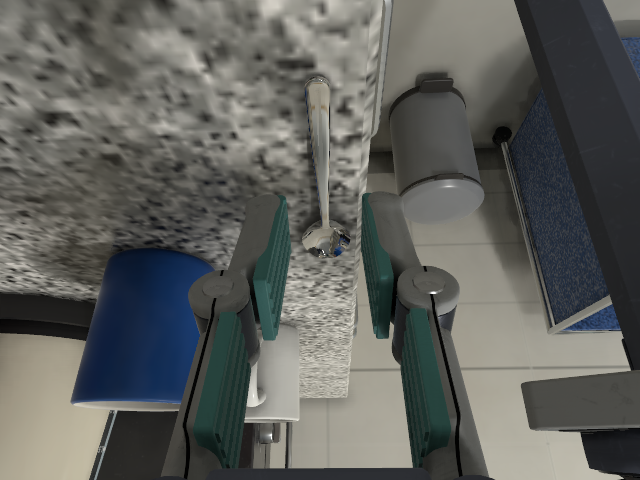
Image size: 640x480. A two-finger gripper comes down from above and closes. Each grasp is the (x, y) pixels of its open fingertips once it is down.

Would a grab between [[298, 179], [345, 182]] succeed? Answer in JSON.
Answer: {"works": true}

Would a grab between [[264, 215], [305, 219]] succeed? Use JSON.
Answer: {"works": false, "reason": "finger_hits_object"}

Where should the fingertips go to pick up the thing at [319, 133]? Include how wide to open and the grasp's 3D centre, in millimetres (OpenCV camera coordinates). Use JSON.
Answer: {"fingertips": [[291, 181], [352, 182]], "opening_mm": 30, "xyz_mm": [1, -28, 202]}

